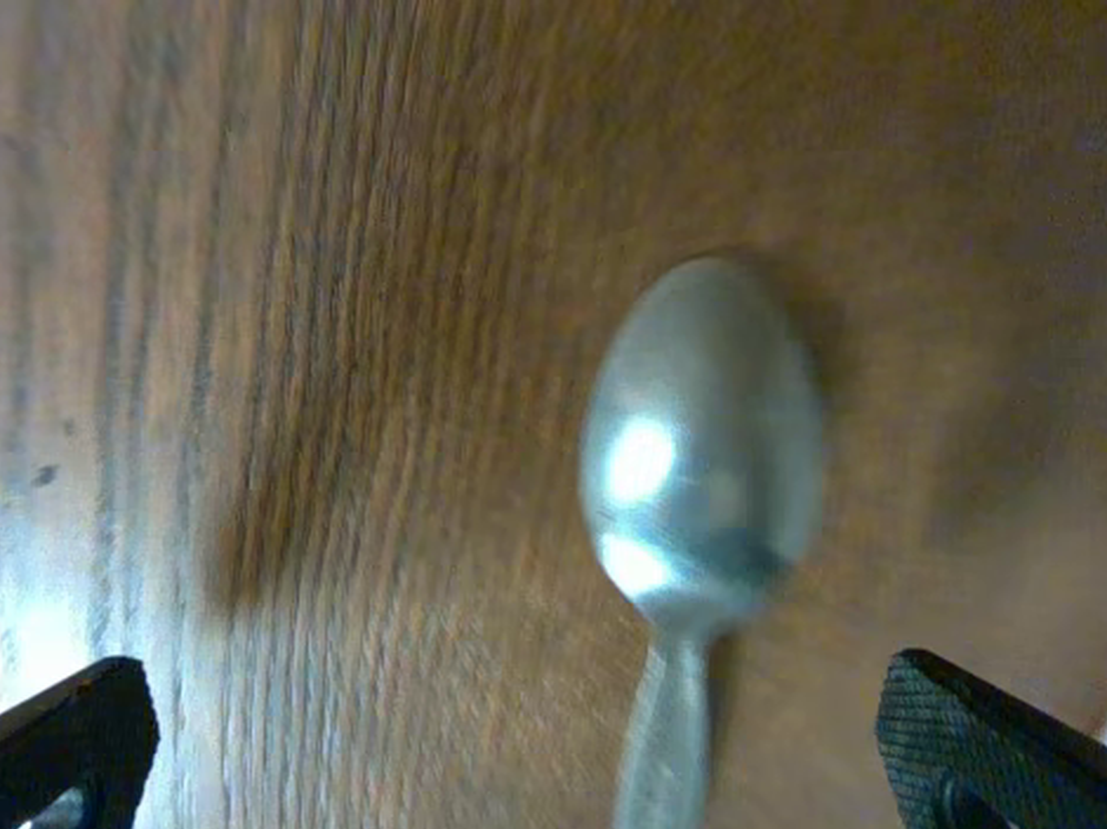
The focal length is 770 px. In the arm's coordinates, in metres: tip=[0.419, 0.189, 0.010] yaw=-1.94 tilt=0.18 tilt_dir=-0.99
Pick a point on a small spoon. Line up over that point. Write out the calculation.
Small spoon: at (705, 420)
Going straight down, the gripper lands at: (503, 624)
Error right in the image ~ 0.026 m
Error up in the image ~ 0.032 m
Image right, in the arm's axes = (cos(yaw), sin(yaw)) = (cos(-1.94), sin(-1.94)) = (-0.361, -0.933)
Image up, in the arm's axes = (-sin(yaw), cos(yaw)) = (0.933, -0.361)
Move = error right * image right + error up * image up = 0.026 * (-0.361, -0.933) + 0.032 * (0.933, -0.361) = (0.020, -0.036) m
Target = tip + move = (0.419, 0.189) + (0.020, -0.036) = (0.439, 0.153) m
Length of the move = sqrt(0.020**2 + (-0.036)**2) = 0.041 m
Lined up already (within 0.02 m)? 0.041 >= 0.02, so no
